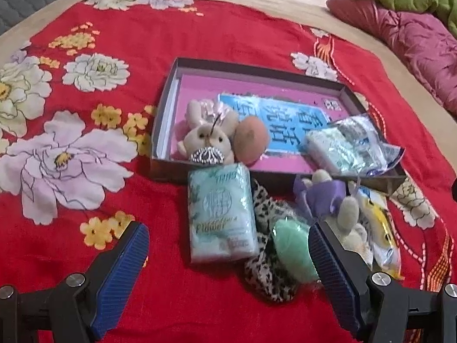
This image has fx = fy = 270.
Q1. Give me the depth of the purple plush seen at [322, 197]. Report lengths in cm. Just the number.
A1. 23

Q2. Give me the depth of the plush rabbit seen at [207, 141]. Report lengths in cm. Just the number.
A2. 26

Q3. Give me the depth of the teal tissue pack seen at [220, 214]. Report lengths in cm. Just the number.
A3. 21

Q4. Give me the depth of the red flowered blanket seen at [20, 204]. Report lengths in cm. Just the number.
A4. 19

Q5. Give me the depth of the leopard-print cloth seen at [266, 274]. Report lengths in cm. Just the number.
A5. 20

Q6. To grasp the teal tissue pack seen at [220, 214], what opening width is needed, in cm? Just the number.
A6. 5

